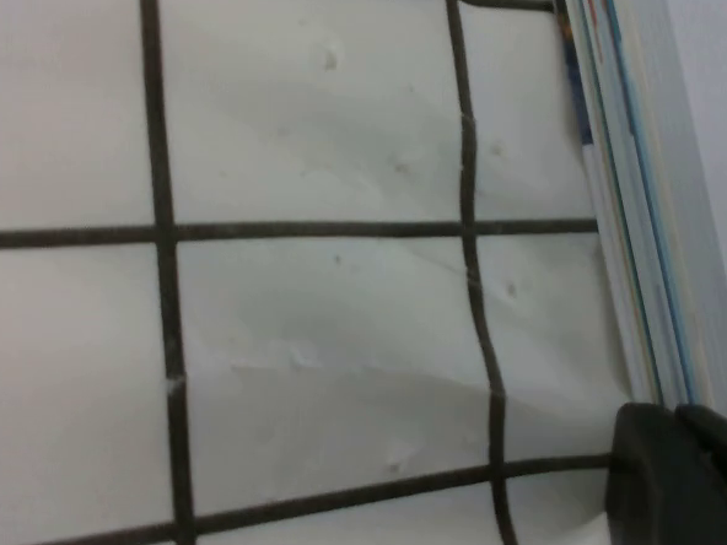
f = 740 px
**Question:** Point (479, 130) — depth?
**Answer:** 15.0 centimeters

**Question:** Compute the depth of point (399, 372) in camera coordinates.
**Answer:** 13.5 centimeters

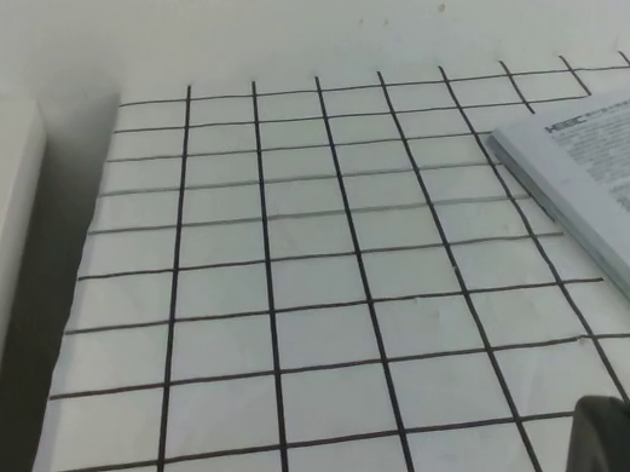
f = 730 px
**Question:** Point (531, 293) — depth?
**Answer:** 37.2 centimeters

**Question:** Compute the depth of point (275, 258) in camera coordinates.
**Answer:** 40.7 centimeters

